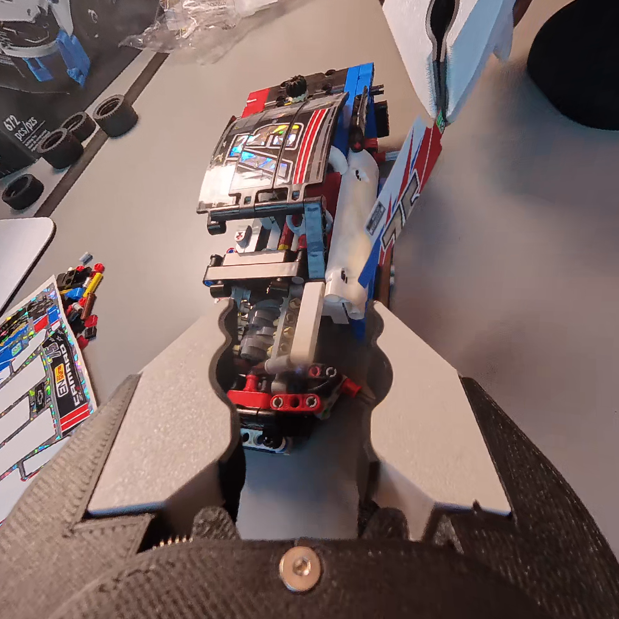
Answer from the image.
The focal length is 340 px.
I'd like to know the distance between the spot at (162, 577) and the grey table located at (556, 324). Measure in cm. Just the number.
18.3
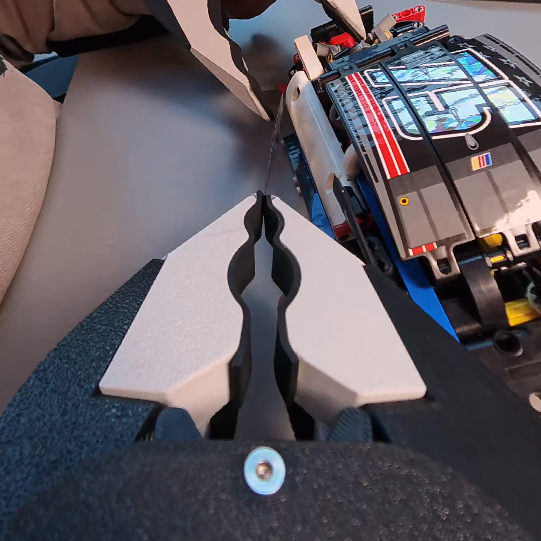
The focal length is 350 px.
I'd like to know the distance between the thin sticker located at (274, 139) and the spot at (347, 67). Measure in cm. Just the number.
8.8
